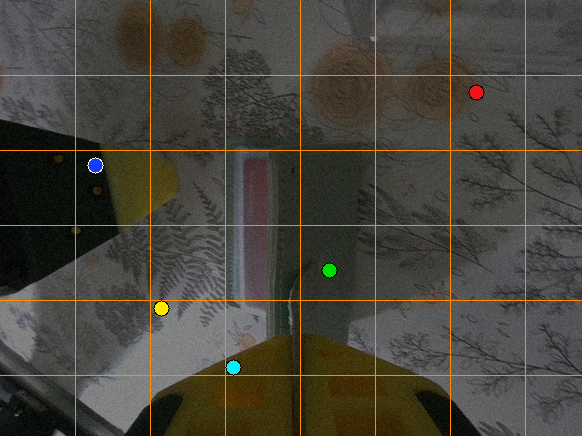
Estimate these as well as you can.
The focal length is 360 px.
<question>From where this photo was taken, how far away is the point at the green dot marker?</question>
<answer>15.7 centimetres</answer>
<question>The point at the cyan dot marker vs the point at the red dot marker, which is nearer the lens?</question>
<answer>the point at the cyan dot marker</answer>
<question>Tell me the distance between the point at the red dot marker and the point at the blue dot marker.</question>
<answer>15.9 centimetres</answer>
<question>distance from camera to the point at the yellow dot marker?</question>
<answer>26.2 centimetres</answer>
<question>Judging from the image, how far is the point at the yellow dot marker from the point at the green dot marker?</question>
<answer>16.1 centimetres</answer>
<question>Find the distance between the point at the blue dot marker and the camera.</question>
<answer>13.5 centimetres</answer>
